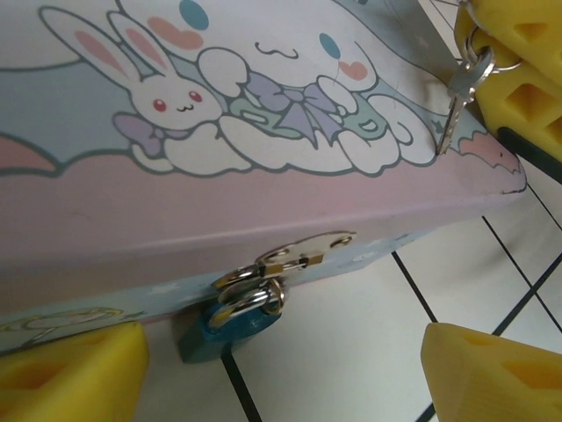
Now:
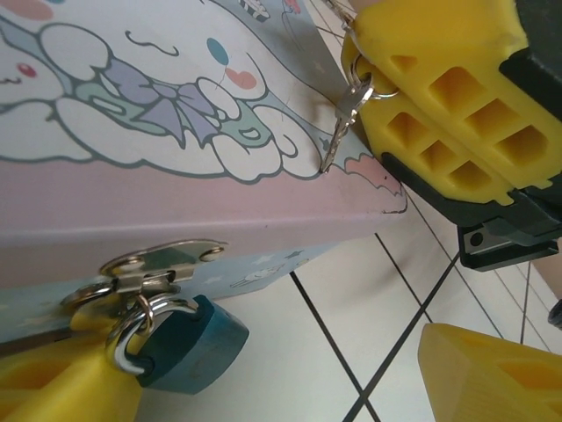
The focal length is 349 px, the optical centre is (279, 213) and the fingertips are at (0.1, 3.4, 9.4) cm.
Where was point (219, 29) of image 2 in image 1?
[328, 21]
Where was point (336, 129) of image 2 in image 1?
[452, 110]
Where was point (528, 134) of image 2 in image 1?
out of view
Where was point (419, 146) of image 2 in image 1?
[544, 118]
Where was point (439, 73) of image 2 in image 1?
out of view
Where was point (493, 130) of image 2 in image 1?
out of view
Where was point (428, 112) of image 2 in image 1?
[557, 81]
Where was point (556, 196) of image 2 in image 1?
out of view
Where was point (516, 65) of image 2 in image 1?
out of view
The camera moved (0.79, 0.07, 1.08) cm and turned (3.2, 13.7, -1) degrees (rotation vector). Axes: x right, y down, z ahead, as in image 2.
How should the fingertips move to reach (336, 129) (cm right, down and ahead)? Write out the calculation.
Same point in image 1: (452, 110)
Lens distortion: small
Corrected for the turn = (452, 110) rotated by (-3.2, -13.7, 1) degrees = (357, 140)
Shift in x = 357 - 336 = 21 px
Pixels from centre = 357 - 279 = 78 px
Depth = (focal length * move right - pixels from centre * move ahead) / shift = (349 * 0.79 - 78 * 1.08) / 21 = (275.71 - 84.24) / 21 = 191.47 / 21 = 9.1 cm
Right of the camera = (x - centre x) * depth / focal length = (336 - 279) * 9.1 / 349 = 1.5 cm
Down from the camera = (y - centre y) * depth / focal length = (129 - 213) * 9.1 / 349 = -2.2 cm
Offset = (right, down, depth) - fingertips = (1.5, -2.2, 9.1) - (0.1, 3.4, 9.4) = (1.4, -5.6, -0.3) cm
Between the fingers? no
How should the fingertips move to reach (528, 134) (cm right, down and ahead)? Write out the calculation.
Same point in image 1: out of view, so can't triangulate
Estimated depth ~ 8.9 cm
Right of the camera = (x - centre x) * depth / focal length = (528 - 279) * 8.9 / 349 = 6.3 cm
Down from the camera = (y - centre y) * depth / focal length = (134 - 213) * 8.9 / 349 = -2.0 cm
Offset = (right, down, depth) - fingertips = (6.3, -2.0, 8.9) - (0.1, 3.4, 9.4) = (6.2, -5.4, -0.5) cm
Between the fingers? no
